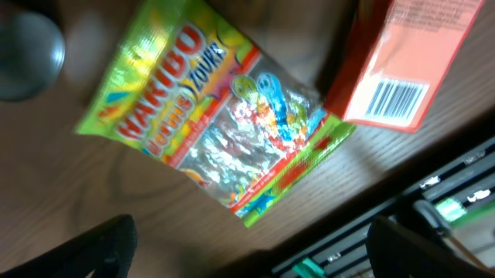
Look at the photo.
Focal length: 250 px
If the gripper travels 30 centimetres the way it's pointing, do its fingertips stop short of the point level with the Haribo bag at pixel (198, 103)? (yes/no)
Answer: no
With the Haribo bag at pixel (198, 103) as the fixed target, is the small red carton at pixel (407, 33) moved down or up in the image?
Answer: down
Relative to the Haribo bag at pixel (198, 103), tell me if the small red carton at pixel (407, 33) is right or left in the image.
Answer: right
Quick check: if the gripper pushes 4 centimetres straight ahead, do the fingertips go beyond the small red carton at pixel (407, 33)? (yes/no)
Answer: no
